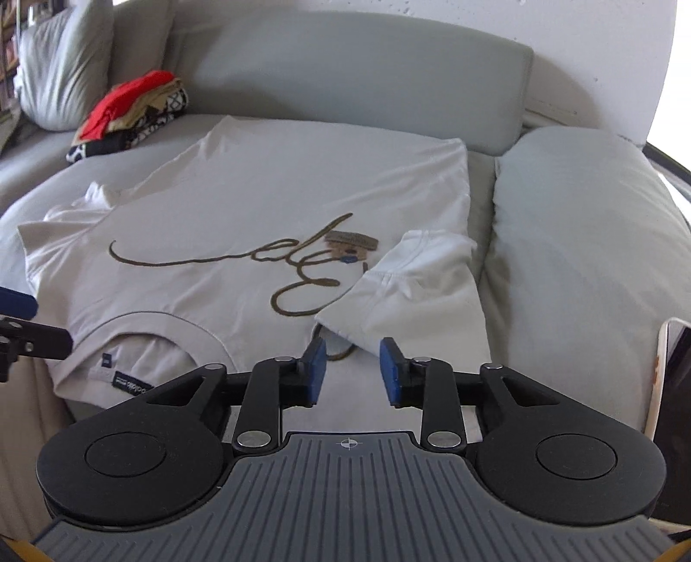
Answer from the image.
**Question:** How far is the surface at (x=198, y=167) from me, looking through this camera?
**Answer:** 41.1 centimetres

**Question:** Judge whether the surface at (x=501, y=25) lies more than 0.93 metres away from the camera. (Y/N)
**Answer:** N

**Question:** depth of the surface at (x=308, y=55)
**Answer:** 55.5 centimetres

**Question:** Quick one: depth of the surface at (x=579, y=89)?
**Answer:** 48.8 centimetres

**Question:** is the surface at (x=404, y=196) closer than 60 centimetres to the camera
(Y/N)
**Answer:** Y

